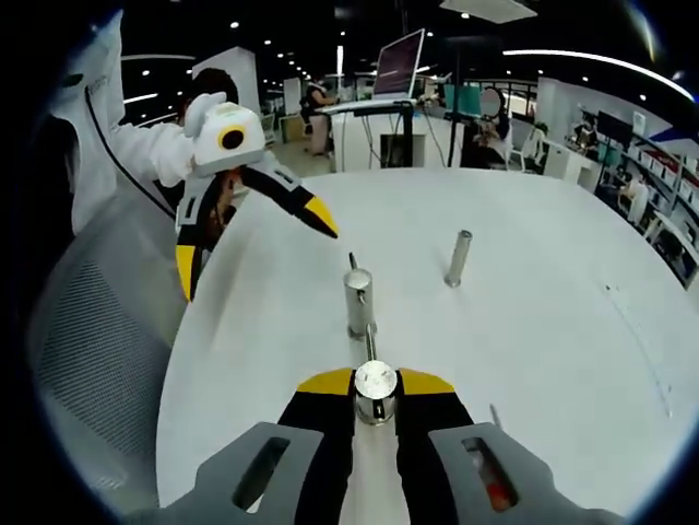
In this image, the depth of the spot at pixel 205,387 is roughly 14.8 centimeters.
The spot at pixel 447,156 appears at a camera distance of 186.6 centimeters.
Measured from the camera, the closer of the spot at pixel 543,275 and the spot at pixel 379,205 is the spot at pixel 543,275.
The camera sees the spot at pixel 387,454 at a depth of 11.7 centimeters.
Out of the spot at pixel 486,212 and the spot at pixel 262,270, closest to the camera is the spot at pixel 262,270.
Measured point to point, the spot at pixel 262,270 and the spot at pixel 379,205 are 22.1 centimeters apart.
